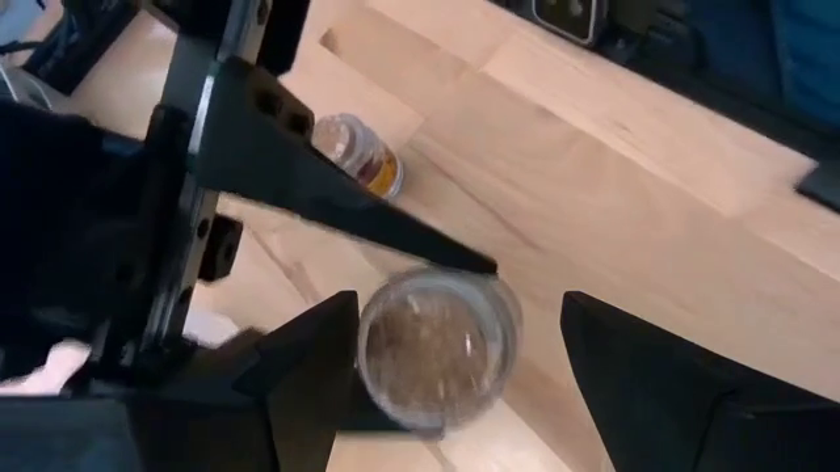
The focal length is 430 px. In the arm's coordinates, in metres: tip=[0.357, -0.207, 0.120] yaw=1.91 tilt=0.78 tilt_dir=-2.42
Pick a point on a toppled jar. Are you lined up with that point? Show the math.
Toppled jar: at (345, 139)
Going straight down, the gripper lands at: (462, 314)
Error right in the image ≈ -0.078 m
Error up in the image ≈ 0.110 m
Image right, in the arm's axes = (cos(yaw), sin(yaw)) = (cos(1.91), sin(1.91)) = (-0.333, 0.943)
Image up, in the arm's axes = (-sin(yaw), cos(yaw)) = (-0.943, -0.333)
Move = error right · image right + error up · image up = -0.078 · (-0.333, 0.943) + 0.110 · (-0.943, -0.333) = (-0.078, -0.110) m
New position = tip + move = (0.357, -0.207) + (-0.078, -0.110) = (0.279, -0.317) m
Length of the move = √((-0.078)² + (-0.110)²) = 0.135 m
Lined up (within 0.02 m)? 0.135 ≥ 0.02, so no
